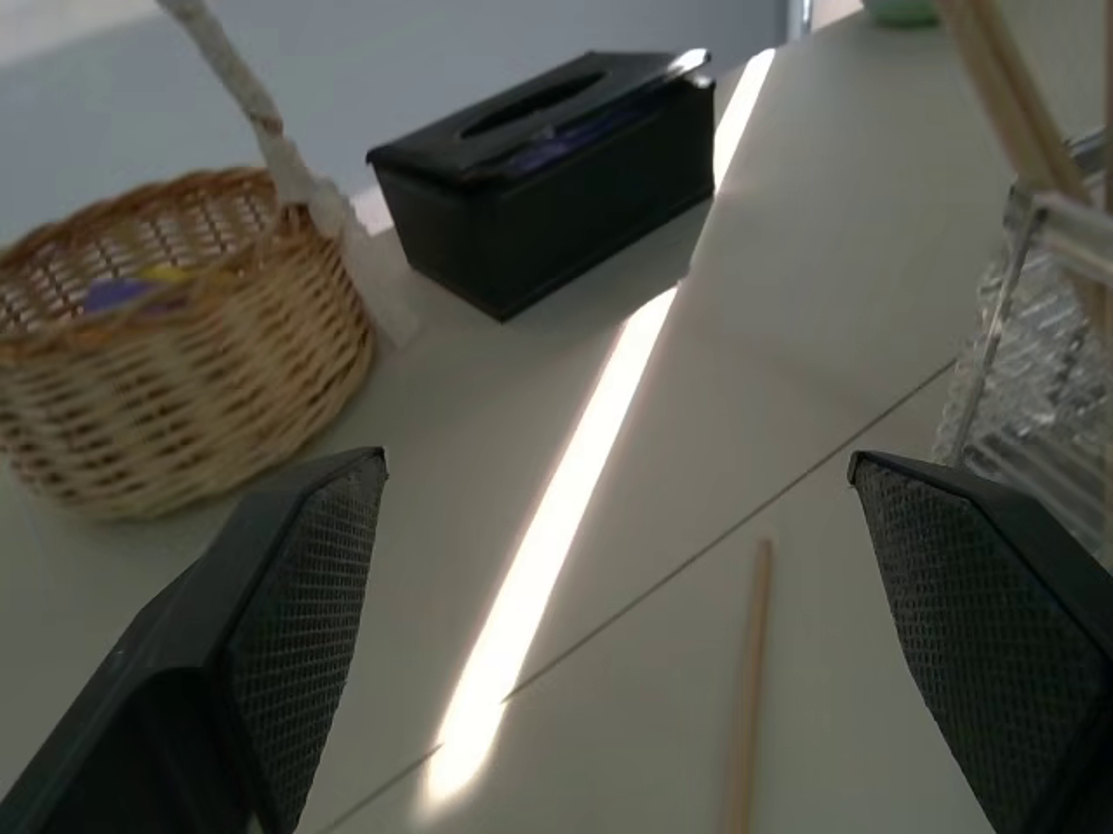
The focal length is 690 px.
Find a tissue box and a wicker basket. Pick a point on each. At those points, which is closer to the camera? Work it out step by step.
Tissue box: at (550, 174), depth ≈ 40.5 cm
Wicker basket: at (157, 346), depth ≈ 30.7 cm
Comparison: 30.7 < 40.5
Closer: wicker basket
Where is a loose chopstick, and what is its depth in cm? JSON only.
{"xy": [748, 676], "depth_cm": 23.7}
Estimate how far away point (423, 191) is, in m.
0.416
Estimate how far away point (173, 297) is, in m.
0.303
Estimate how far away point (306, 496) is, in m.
0.075
